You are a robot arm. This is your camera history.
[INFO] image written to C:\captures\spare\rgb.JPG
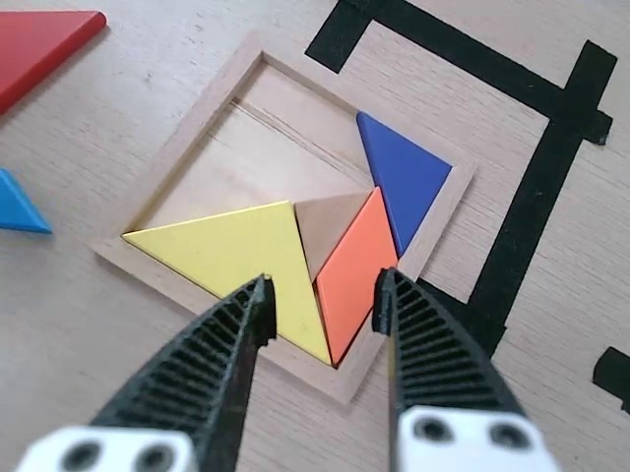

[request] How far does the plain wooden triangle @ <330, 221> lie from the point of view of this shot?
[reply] 7.4 in.
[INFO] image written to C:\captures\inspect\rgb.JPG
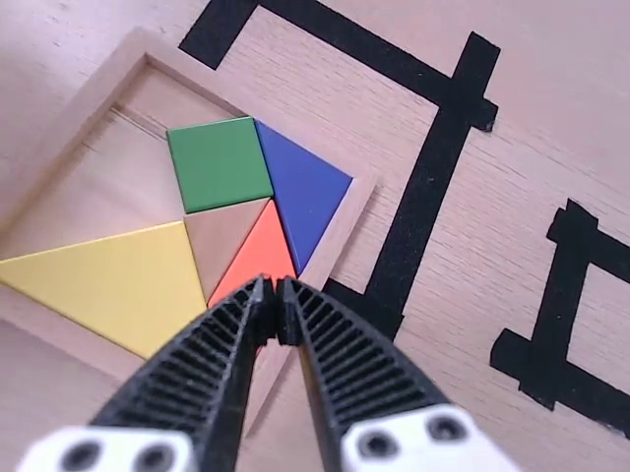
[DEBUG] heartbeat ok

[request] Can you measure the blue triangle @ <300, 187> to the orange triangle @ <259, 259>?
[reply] 1.4 in.
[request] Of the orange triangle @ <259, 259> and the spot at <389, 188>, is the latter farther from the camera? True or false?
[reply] True.
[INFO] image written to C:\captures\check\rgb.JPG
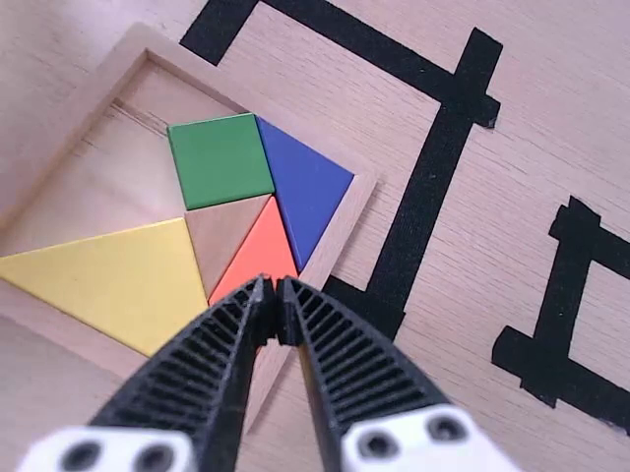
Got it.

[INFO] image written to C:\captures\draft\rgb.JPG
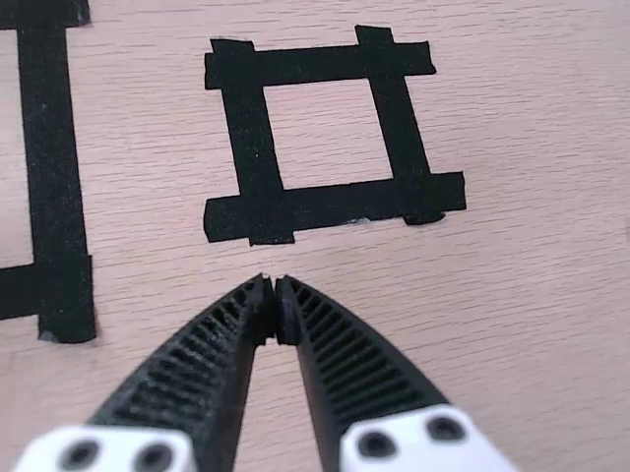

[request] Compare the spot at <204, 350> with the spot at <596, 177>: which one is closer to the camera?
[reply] The spot at <204, 350>.
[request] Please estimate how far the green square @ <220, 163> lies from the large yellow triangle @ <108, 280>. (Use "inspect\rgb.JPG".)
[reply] 2.4 in.
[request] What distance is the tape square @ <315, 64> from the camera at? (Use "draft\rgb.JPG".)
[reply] 8.2 in.
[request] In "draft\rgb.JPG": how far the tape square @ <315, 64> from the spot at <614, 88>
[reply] 6.4 in.
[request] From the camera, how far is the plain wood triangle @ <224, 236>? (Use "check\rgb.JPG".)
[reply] 6.7 in.
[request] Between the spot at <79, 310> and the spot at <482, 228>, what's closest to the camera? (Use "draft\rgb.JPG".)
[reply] The spot at <79, 310>.
